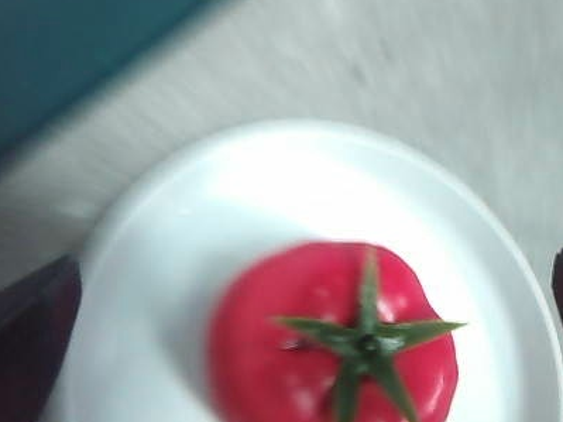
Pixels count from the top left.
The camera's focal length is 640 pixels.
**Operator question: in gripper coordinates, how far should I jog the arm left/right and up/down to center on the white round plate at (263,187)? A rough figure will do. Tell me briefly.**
You'd move 3 cm to the left and 6 cm down.

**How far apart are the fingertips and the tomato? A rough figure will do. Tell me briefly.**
Approximately 8 cm.

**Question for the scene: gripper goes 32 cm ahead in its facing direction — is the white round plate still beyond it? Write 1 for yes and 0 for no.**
0

